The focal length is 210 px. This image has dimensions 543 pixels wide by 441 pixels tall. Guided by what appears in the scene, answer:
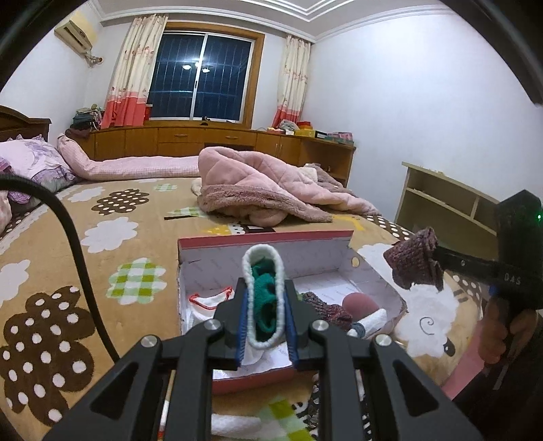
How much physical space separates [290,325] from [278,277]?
3.3 cm

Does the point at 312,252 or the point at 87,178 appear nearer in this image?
the point at 312,252

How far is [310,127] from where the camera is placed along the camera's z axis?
2.524 m

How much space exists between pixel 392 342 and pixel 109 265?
16.62 inches

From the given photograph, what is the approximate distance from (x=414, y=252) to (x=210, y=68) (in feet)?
10.499

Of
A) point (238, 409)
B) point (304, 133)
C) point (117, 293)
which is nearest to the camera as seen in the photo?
point (238, 409)

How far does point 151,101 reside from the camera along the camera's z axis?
81.95 inches

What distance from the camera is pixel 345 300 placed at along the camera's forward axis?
0.269 metres

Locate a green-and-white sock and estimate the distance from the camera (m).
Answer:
(263, 299), 0.109 m

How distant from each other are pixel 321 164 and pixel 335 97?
2.932 ft

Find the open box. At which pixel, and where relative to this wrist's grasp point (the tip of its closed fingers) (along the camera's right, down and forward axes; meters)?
(305,268), offset (0.074, 0.027, 0.215)

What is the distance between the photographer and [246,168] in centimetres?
55.1

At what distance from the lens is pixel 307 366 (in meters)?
0.067

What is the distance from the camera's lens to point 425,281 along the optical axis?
13.9 cm

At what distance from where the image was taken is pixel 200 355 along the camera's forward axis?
0.202ft

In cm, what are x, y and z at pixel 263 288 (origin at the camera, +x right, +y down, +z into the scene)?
(0.1, 3.1, 11.2)

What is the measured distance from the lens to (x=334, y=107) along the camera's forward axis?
2.062 meters

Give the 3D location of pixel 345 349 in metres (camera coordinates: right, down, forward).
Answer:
(0.031, 0.044, 0.064)

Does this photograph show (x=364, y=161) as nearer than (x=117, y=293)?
No
